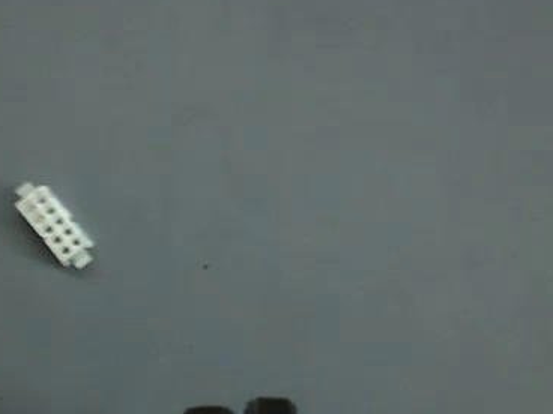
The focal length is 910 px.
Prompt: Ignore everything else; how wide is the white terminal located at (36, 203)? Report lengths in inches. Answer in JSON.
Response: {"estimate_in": 0.5}

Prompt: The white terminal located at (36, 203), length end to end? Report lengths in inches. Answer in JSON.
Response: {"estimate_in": 1.3}

